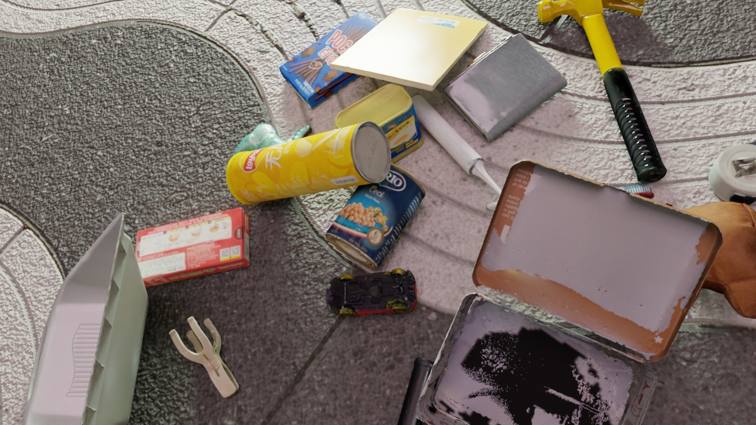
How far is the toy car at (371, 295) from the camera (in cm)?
62.7
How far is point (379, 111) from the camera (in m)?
0.663
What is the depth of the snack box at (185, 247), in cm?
71.2
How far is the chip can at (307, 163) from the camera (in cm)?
65.4
